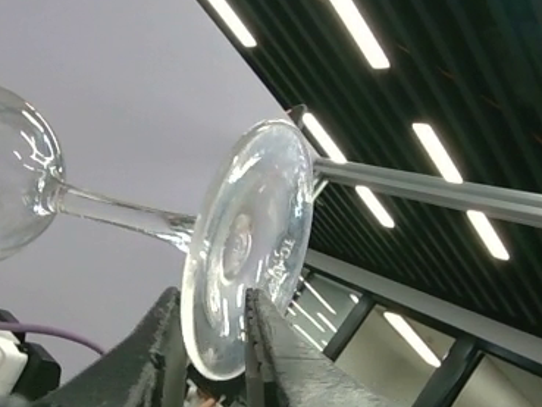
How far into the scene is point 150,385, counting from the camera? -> Approx. 0.08 m.
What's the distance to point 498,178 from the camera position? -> Approx. 3.03 m.
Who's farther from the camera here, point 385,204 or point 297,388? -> Point 385,204.
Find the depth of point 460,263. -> Approx. 4.18 m.
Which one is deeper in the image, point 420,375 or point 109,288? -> Point 420,375.
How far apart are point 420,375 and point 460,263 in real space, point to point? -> Approx. 0.99 m.
